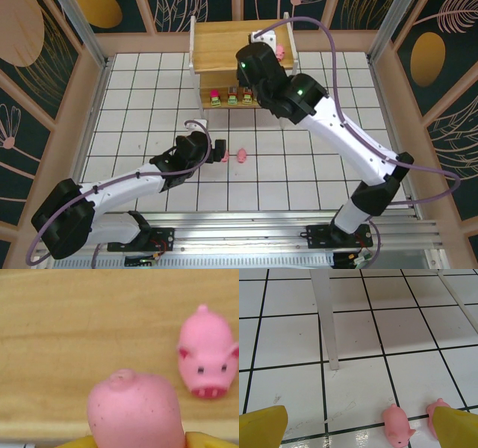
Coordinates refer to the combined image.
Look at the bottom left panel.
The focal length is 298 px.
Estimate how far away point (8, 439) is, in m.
0.164
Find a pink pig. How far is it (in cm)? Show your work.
Location: (136, 434)
Endpoints: (97, 447), (185, 439)
Apparent size = √((185 − 97)² + (447 − 439)²) = 88 px
Physical size ≈ 2.5 cm
Distance from the camera = focal length × physical size ÷ apparent size = 298 × 2.5 ÷ 88 = 8.5 cm
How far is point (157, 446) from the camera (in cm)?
7.8
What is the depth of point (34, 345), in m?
0.202
